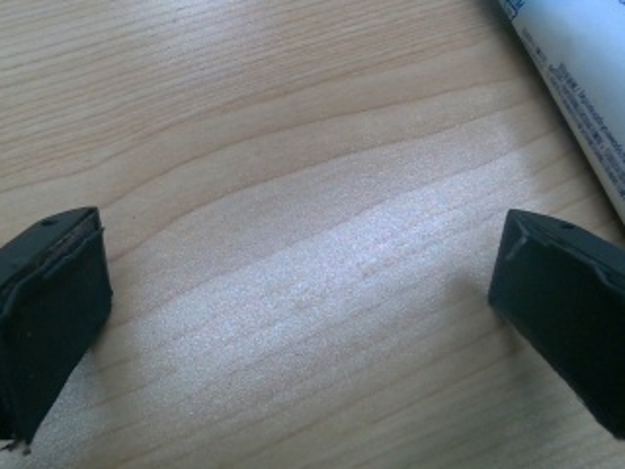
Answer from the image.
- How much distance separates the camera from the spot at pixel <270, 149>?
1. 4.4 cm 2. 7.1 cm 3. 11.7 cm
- 3
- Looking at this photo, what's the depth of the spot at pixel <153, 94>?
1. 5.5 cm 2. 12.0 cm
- 2
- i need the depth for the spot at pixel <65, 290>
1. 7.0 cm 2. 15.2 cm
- 1
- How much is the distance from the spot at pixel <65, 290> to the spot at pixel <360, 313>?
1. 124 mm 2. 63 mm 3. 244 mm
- 2
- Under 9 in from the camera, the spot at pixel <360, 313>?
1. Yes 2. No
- 1
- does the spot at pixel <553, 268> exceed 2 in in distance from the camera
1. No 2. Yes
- 2
